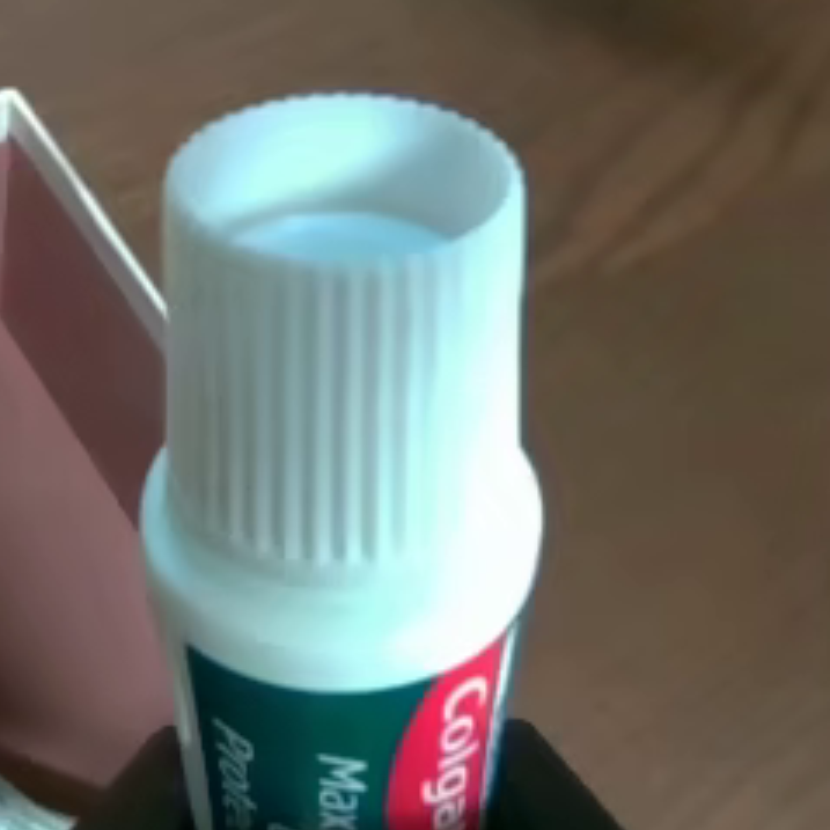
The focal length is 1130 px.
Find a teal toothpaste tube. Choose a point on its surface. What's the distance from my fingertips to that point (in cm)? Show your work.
Where the fingertips would meet: at (310, 780), depth ≈ 9.5 cm
Teal toothpaste tube: at (338, 498), depth ≈ 5.9 cm
Forward = object depth − fingertip depth = 5.9 − 9.5 = -3.6 cm
Right of the fingertips ≈ 0.2 cm
Down from the fingertips ≈ -2.8 cm
Total distance = √(forward² + right² + down²) = √((-3.6)² + 0.2² + (-2.8)²) = 4.6 cm
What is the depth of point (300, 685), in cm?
6.2
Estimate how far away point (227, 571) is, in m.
0.06
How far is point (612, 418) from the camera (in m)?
0.35
